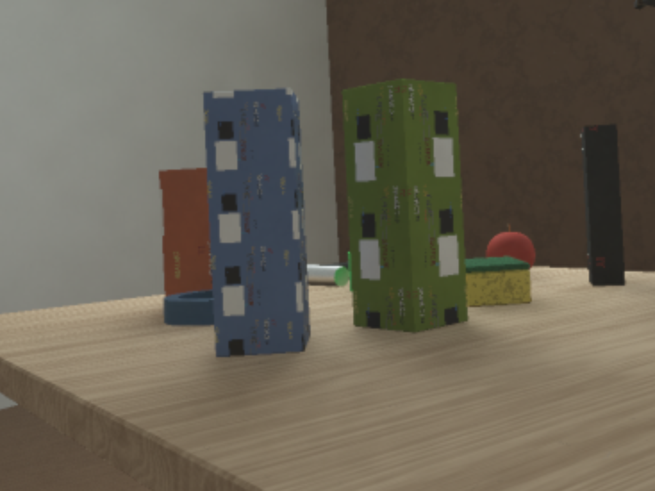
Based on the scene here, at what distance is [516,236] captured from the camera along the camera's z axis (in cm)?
106.2

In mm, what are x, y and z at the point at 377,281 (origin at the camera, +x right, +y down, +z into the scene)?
(44, 31, 727)

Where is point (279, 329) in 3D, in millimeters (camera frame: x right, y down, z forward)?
(-35, 63, 647)

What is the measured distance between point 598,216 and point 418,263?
1.056 ft

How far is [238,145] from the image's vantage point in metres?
0.640

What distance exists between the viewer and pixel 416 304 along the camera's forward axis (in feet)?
2.290

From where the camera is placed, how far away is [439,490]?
32.9 centimetres

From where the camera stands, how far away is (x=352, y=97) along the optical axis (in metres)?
0.734

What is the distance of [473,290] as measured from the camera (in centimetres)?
82.4

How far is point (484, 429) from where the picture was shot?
405mm

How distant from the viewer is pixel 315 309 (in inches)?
34.93

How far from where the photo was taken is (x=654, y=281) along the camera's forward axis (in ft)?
3.081

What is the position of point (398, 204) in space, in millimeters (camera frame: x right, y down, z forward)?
(61, -35, 699)
